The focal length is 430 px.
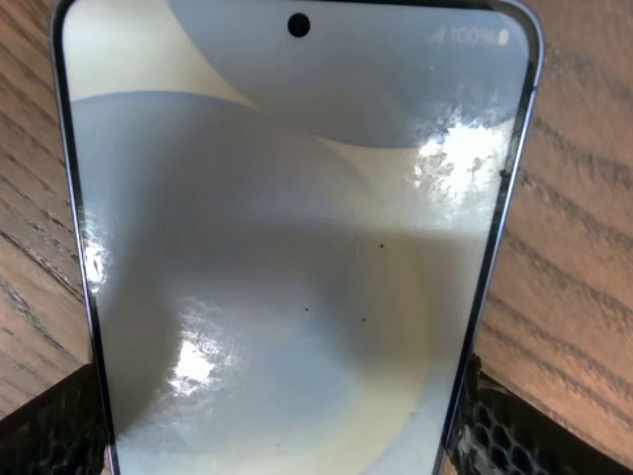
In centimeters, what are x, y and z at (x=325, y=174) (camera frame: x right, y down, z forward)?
(0.1, -1.0, 7.1)

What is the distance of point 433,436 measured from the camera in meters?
0.093

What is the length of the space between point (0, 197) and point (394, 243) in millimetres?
76

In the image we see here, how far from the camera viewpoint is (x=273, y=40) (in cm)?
6.4

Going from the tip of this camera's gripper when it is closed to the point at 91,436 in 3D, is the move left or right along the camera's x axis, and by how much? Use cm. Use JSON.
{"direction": "left", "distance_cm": 3.7}

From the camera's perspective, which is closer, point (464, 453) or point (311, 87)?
point (311, 87)

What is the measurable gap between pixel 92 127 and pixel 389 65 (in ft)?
0.158

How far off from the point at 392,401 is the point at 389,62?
0.065 meters

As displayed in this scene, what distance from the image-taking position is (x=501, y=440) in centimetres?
7.7

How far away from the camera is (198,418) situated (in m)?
0.088

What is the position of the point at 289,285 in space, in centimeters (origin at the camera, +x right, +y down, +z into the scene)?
(-0.5, 0.9, 7.8)

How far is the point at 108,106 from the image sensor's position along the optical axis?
66 millimetres

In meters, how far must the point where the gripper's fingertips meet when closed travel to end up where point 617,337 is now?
0.077

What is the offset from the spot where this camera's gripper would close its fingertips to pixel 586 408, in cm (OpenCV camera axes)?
(7.3, 0.8, 1.4)

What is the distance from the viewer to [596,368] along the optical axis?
105 millimetres

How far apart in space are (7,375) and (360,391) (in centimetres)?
8.1

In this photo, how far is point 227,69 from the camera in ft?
0.213

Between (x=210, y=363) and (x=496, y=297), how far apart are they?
0.205ft

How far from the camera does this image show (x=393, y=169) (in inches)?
2.81

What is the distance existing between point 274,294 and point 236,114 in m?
0.032

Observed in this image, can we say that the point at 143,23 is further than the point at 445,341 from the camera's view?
No

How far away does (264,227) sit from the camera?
7.4cm

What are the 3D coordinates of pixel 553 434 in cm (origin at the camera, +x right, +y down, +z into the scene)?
(3.6, 3.0, 6.7)
